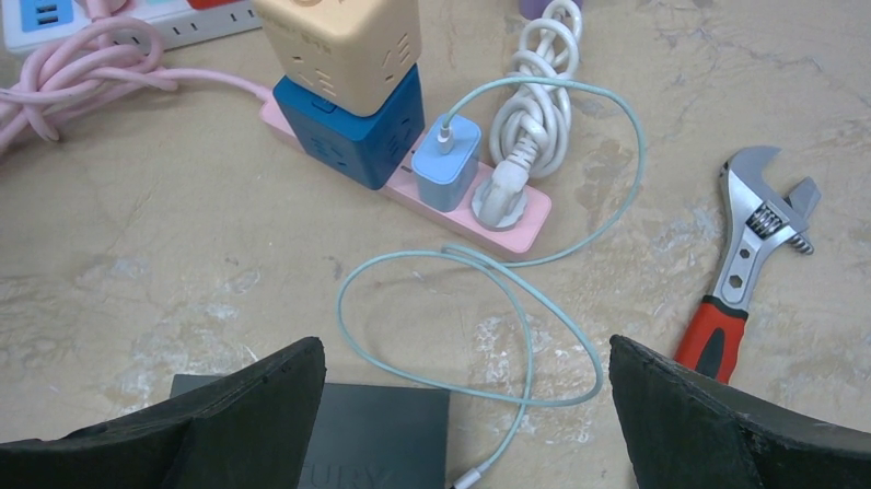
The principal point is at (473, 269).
Question: How is the light blue plug positioned relative to the camera? Give its x, y, z in cm, where the axes are x right, y down, z forward.
Answer: (-1.5, -5.4, 25.8)

Question: Taking the point where the gripper's fingers meet when closed as the origin, give the x, y, z location of the pink adapter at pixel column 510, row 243 in cm along the camera axes, x right, y down, z forward.
Answer: (2.5, -4.2, 14.4)

